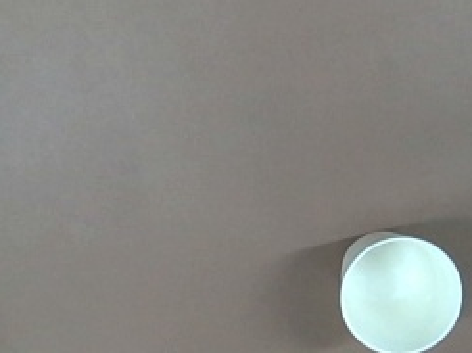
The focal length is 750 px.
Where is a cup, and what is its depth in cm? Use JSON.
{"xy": [403, 292], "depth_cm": 50.0}
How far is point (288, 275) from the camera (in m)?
0.561
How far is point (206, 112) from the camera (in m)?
0.553
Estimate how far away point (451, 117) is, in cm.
54.2
